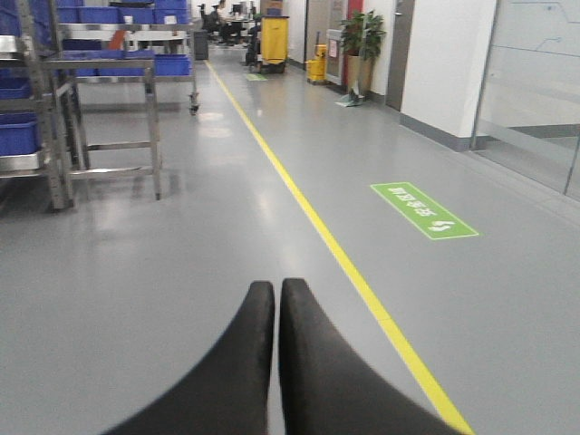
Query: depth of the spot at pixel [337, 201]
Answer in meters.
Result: 2.616 meters, roughly.
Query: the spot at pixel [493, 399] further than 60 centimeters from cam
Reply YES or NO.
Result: YES
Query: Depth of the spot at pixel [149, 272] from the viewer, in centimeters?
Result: Close to 189.0 centimeters.
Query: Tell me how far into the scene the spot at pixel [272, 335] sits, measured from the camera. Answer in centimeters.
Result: The depth is 9.1 centimeters.
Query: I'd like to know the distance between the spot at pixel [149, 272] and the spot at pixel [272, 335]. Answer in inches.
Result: Around 74.9 inches.
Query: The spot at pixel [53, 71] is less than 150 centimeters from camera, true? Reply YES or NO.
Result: NO
